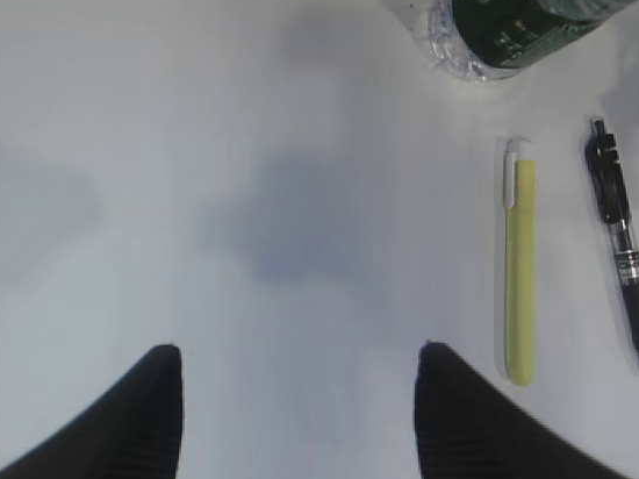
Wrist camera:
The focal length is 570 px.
Prompt: From the camera's view, to sweep the yellow-green pen at (519, 184) away from the gripper, do you sweep to the left?
Response: No

Prompt: Suppose the planner flips the frame vertically. Which side, left or right, holds the yellow-green pen at (519, 184)?
Response: Right

Prompt: To push the bottle at (494, 23) off the farther of the photo's left and right edges, which side of it do I poke, right or left?
Response: Right

Prompt: If you read the photo like a line of English text, does the bottle at (494, 23) come after or before the middle?
Response: After

